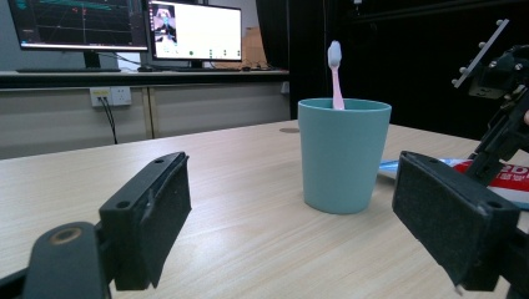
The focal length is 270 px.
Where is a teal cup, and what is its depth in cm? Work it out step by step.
Position in the image: (343, 155)
Edges: (302, 156), (381, 156)
Apparent span = 381 - 302 = 79 px
Actual span ≈ 7.1 cm
Distance from the camera = focal length · actual span / apparent span = 270 · 7.1 / 79 = 24.3 cm
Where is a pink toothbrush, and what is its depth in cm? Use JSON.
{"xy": [333, 66], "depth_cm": 30.5}
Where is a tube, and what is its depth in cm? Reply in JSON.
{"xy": [508, 176], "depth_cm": 26.8}
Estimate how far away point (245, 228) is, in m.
0.23
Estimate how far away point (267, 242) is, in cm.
21.7
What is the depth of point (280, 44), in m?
2.04
